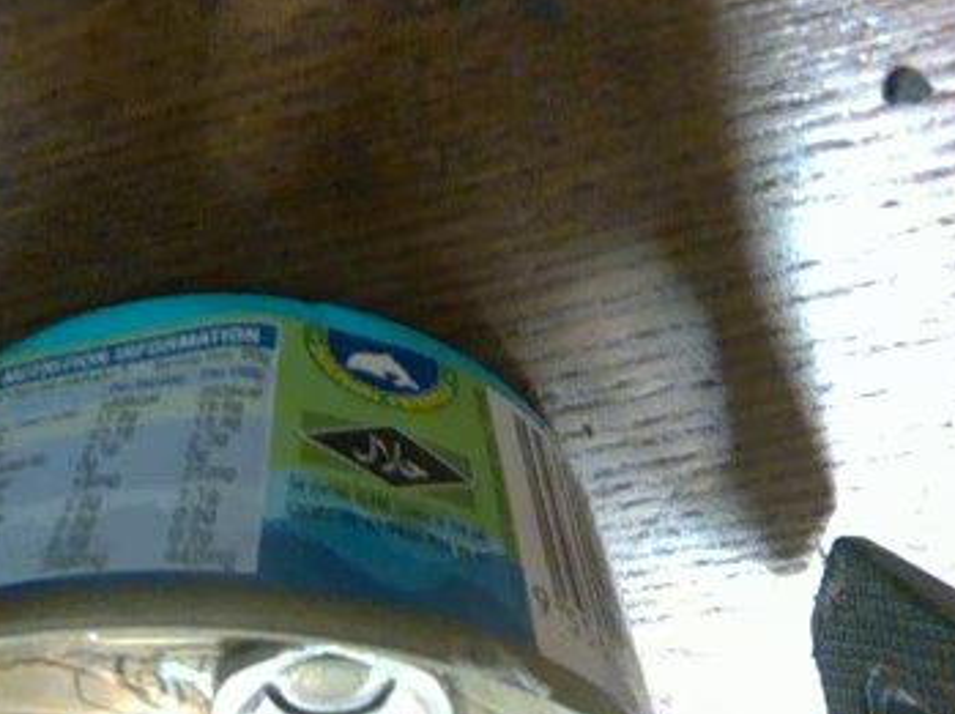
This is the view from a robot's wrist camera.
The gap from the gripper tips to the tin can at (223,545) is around 41 millimetres.
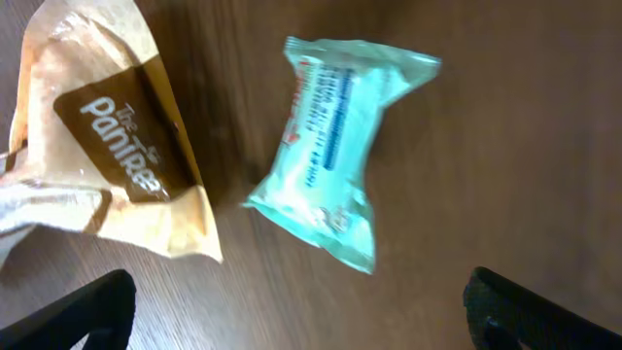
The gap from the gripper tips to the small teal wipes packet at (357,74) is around 101 millimetres.
